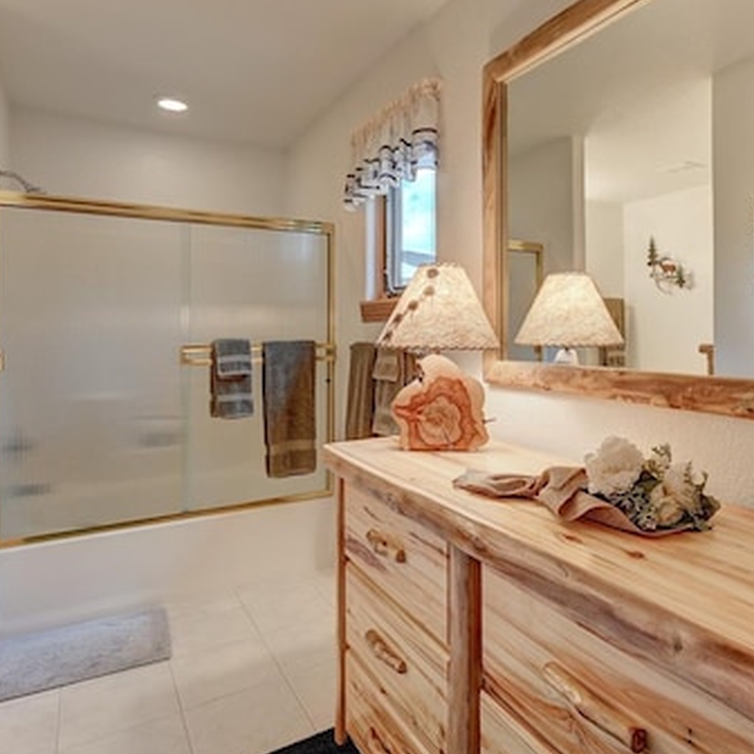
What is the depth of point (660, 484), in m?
0.89
